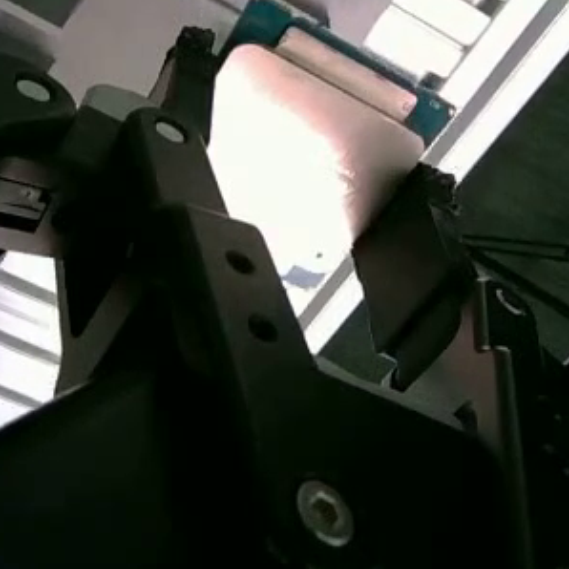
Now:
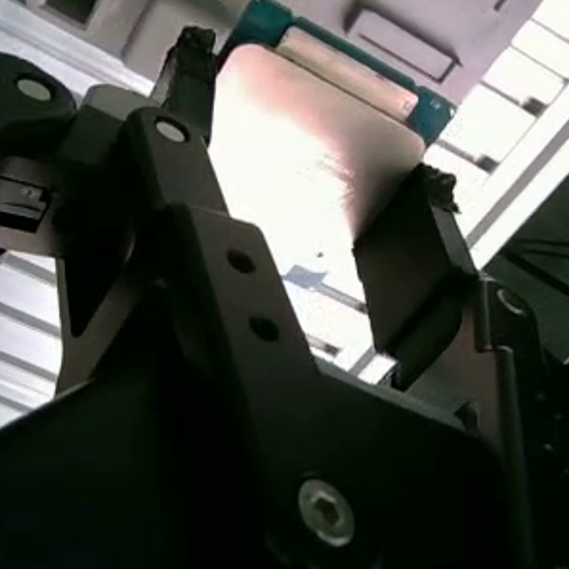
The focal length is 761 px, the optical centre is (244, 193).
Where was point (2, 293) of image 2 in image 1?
out of view
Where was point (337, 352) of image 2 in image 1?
hidden
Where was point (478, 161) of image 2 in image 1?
hidden
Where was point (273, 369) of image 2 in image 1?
on the gripper
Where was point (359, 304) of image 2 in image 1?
hidden
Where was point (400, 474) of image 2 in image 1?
on the gripper
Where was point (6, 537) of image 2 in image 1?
on the gripper
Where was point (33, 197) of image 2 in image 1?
on the gripper
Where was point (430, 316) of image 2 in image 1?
on the gripper
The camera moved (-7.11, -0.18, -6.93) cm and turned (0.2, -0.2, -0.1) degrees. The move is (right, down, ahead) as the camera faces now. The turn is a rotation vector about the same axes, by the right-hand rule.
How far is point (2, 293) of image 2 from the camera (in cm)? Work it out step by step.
Same point in image 1: out of view, so can't triangulate
Estimated depth ~ 48.0 cm
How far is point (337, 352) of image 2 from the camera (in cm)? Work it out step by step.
Same point in image 1: hidden, so can't triangulate
Estimated depth ~ 49.5 cm
